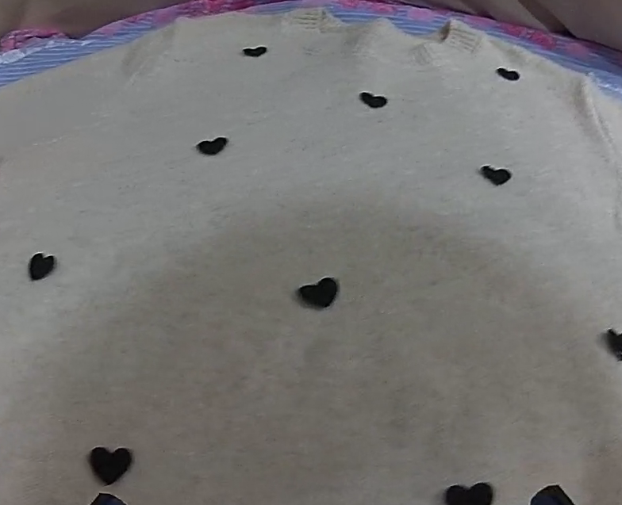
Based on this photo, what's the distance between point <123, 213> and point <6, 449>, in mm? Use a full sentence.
The Euclidean distance from point <123, 213> to point <6, 449> measures 154 mm.
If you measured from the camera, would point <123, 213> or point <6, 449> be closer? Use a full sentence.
From the camera's viewpoint, the closer of point <123, 213> and point <6, 449> is point <6, 449>.
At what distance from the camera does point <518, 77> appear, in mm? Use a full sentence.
Measured from the camera, point <518, 77> is 385 mm away.
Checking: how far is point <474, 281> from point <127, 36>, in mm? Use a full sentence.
Point <474, 281> and point <127, 36> sit about 444 mm from each other.
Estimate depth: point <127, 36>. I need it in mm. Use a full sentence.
The z-distance from the camera to point <127, 36> is 471 mm.
